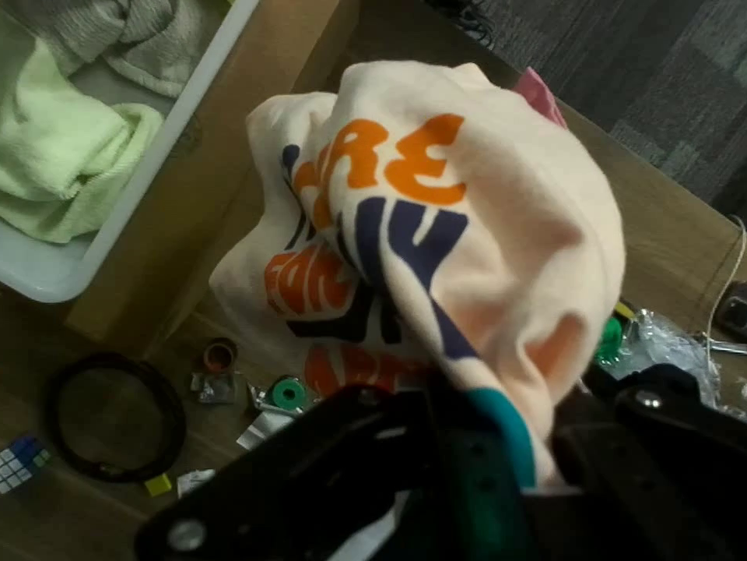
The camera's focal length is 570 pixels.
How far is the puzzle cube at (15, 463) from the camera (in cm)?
84.1
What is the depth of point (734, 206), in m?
1.60
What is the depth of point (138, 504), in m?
0.92
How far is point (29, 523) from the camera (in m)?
0.91
